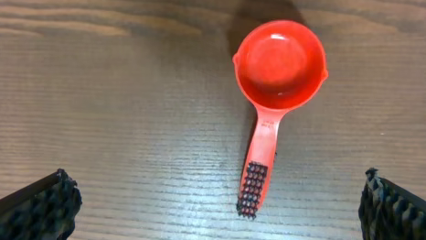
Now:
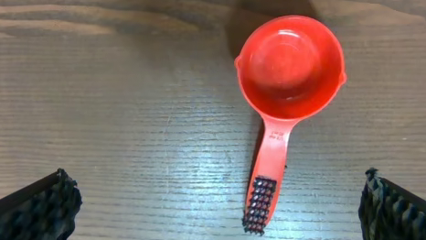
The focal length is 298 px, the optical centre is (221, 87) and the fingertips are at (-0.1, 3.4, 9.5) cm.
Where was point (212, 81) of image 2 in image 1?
[213, 78]
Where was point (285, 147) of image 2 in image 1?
[275, 135]
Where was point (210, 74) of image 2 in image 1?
[212, 72]
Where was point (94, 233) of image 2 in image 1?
[101, 214]
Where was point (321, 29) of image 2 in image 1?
[307, 33]
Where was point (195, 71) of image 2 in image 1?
[198, 69]
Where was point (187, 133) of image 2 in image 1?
[189, 124]
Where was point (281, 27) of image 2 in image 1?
[272, 30]
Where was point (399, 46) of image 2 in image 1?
[376, 52]
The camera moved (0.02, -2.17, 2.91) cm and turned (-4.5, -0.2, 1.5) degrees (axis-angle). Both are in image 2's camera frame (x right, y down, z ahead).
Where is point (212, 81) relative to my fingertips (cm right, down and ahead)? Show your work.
Match in image 1: (213, 78)
Lens distortion: small
With the camera's turn undone = (213, 78) rotated by (4.5, 0.2, -1.5) degrees = (213, 55)
Shift in y = 55 - 81 = -26 px
Pixels from centre = 55 - 87 = -32 px
Depth = (focal length * move down - pixels from centre * move ahead) / shift = (298 * (-2.17) - (-32) * 2.91) / (-26) = (-646.66 - (-93.12)) / (-26) = -553.54 / (-26) = 21.3 cm
Right of the camera = (x - centre x) * depth / focal length = (212 - 221) * 21.3 / 298 = -0.6 cm
Down from the camera = (y - centre y) * depth / focal length = (81 - 87) * 21.3 / 298 = -0.4 cm
Offset = (right, down, depth) - fingertips = (-0.6, -0.4, 21.3) - (-0.1, 3.4, 9.5) = (-0.5, -3.8, 11.8) cm
Is that point where the fingertips would close? no
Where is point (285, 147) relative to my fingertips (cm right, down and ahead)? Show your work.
Match in image 1: (275, 135)
Lens distortion: small
With the camera's turn undone = (275, 135) rotated by (4.5, 0.2, -1.5) degrees = (276, 110)
Shift in y = 110 - 147 = -37 px
Pixels from centre = 110 - 87 = 23 px
Depth = (focal length * move down - pixels from centre * move ahead) / shift = (298 * (-2.17) - 23 * 2.91) / (-37) = (-646.66 - 66.93) / (-37) = -713.59 / (-37) = 19.3 cm
Right of the camera = (x - centre x) * depth / focal length = (285 - 221) * 19.3 / 298 = 4.1 cm
Down from the camera = (y - centre y) * depth / focal length = (147 - 87) * 19.3 / 298 = 3.9 cm
Offset = (right, down, depth) - fingertips = (4.1, 3.9, 19.3) - (-0.1, 3.4, 9.5) = (4.2, 0.5, 9.8) cm
Is that point where the fingertips would close? no
